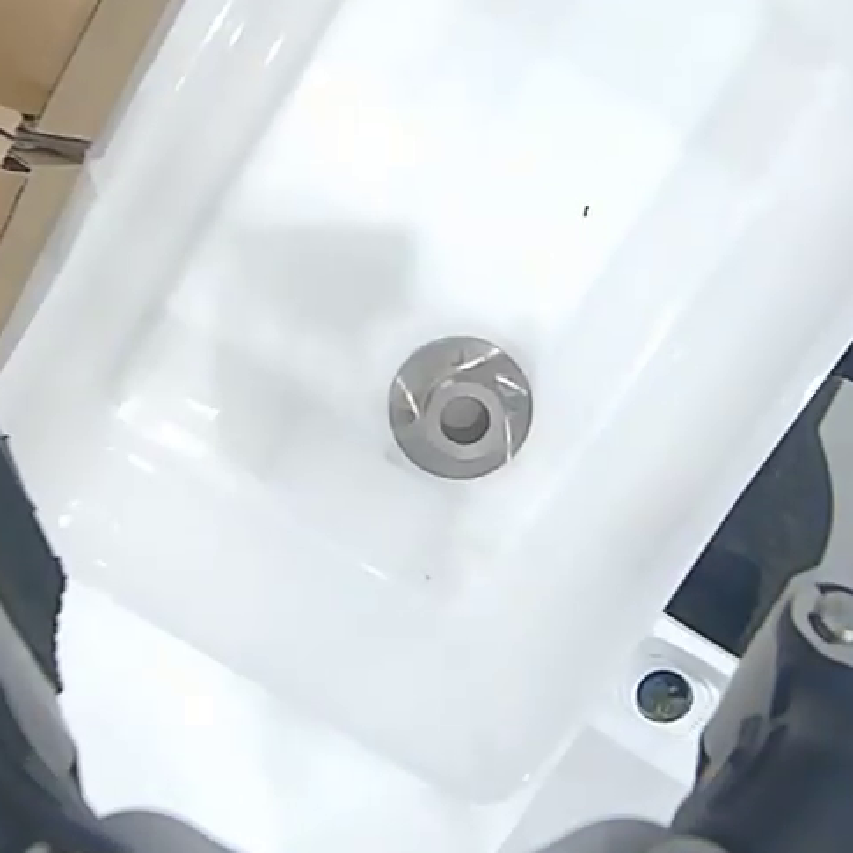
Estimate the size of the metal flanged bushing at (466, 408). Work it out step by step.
Physical span ~ 5.6 cm
Opposite edges: (387, 408), (532, 408)
Apparent span = 532 - 387 = 145 px
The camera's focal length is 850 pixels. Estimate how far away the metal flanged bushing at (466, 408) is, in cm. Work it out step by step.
Depth = focal length * physical span / apparent span = 850 * 5.6 / 145 = 32.8 cm
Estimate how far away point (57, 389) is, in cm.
33.1
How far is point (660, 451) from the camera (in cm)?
34.2
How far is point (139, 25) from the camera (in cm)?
28.2
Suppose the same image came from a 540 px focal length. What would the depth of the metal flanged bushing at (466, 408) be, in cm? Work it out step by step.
Depth = focal length * physical span / apparent span = 540 * 5.6 / 145 = 20.9 cm
